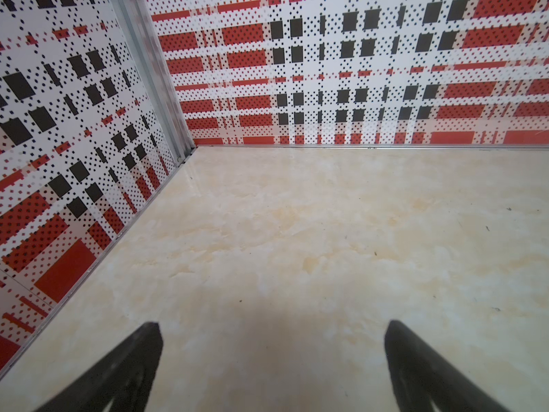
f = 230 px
What is the depth value of the point at (327, 134)? Use a full sentence.

The point at (327, 134) appears at a camera distance of 459mm.

What is the depth value of the point at (26, 172)? Use a full sentence.

The point at (26, 172) appears at a camera distance of 255mm.

What is the depth value of the point at (522, 293)? Use a full sentence.

The point at (522, 293) appears at a camera distance of 204mm.

What is the depth value of the point at (158, 116)? Use a full sentence.

The point at (158, 116) appears at a camera distance of 443mm.

What is the depth value of the point at (288, 37)? Use a full sentence.

The point at (288, 37) appears at a camera distance of 366mm.

What is the depth value of the point at (228, 347)? Use a full sentence.

The point at (228, 347) appears at a camera distance of 195mm.

Please tell me the depth of the point at (115, 231) as seen from the camera. Use a full sentence.

Judging by eye, the point at (115, 231) is 370mm from the camera.

Determine the distance from the point at (26, 172) to the point at (115, 231). Use a full sentence.

The estimated distance from the point at (115, 231) to the point at (26, 172) is 138mm.

